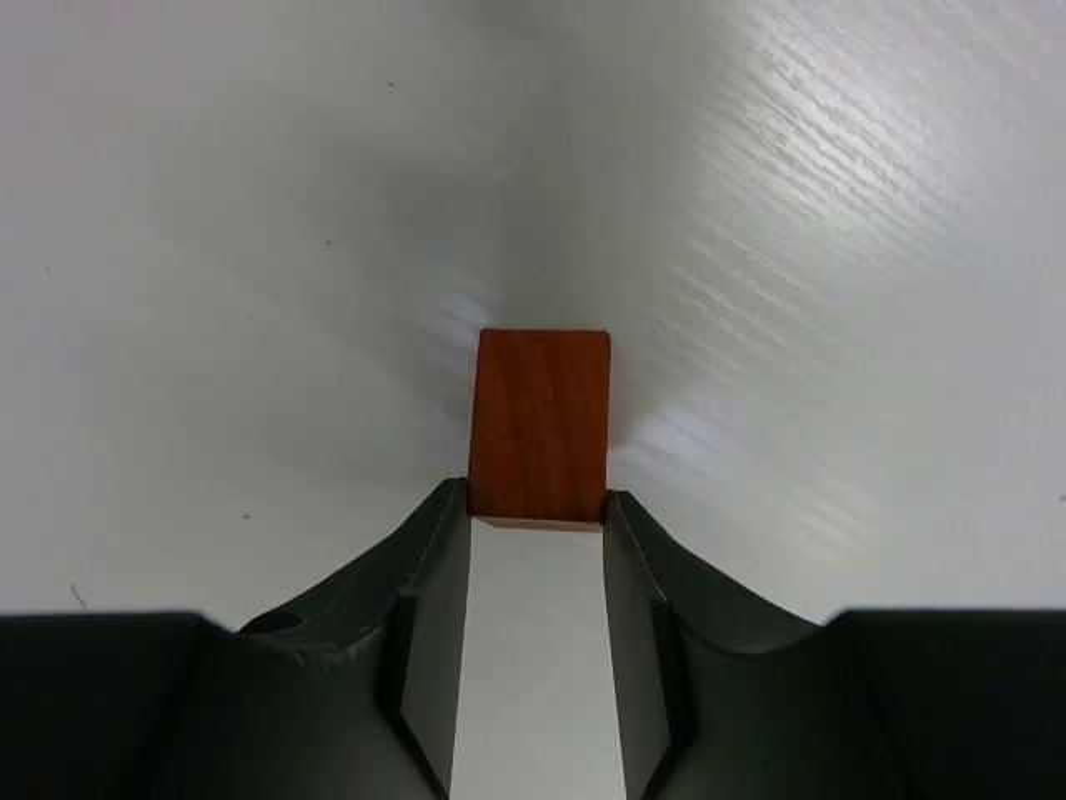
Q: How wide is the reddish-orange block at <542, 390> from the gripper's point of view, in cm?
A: 3 cm
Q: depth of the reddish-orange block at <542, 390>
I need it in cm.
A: 14 cm
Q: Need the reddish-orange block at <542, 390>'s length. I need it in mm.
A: 41 mm
